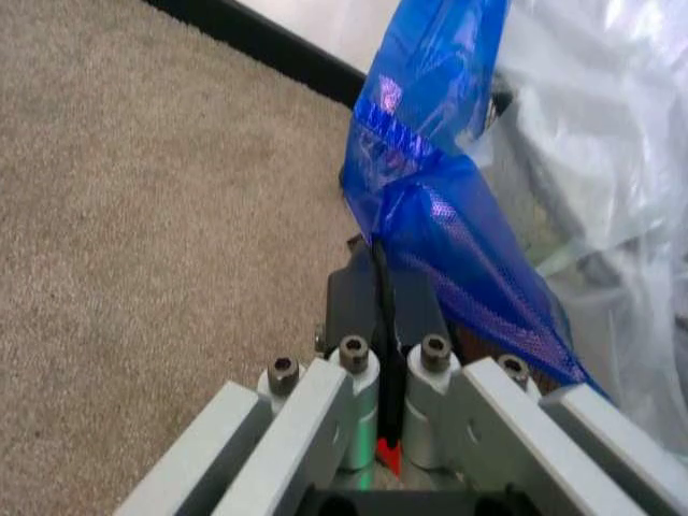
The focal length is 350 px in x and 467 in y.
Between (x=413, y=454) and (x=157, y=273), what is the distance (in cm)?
30.4

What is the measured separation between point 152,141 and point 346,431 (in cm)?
38.4

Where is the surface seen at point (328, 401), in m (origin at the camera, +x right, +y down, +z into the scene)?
(-0.003, 0.022, 0.072)

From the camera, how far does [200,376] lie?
308 mm

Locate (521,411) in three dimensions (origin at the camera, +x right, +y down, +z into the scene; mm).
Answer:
(34, 21, 66)

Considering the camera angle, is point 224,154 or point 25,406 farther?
point 224,154

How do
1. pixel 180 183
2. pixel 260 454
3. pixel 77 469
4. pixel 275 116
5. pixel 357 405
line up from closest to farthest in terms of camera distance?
pixel 260 454
pixel 357 405
pixel 77 469
pixel 180 183
pixel 275 116

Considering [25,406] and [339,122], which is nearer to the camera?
[25,406]

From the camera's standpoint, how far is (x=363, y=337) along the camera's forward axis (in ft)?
0.321

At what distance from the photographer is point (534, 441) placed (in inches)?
2.40

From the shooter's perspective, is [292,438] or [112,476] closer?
[292,438]

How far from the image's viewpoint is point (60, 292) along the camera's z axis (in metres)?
0.284

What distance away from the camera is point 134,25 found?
0.428 metres

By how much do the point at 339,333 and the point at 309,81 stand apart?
482 mm

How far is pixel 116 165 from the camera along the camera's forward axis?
0.349 meters

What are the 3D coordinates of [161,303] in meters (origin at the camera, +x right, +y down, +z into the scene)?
(-0.166, 0.030, 0.318)

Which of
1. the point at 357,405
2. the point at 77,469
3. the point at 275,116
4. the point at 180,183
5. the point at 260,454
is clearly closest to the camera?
the point at 260,454

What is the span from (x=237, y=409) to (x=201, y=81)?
447 mm

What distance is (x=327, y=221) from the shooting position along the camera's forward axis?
452mm

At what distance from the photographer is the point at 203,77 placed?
447 mm

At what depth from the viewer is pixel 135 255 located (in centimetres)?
32.4

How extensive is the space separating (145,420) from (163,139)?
0.750ft

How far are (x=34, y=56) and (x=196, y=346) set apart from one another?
0.281m
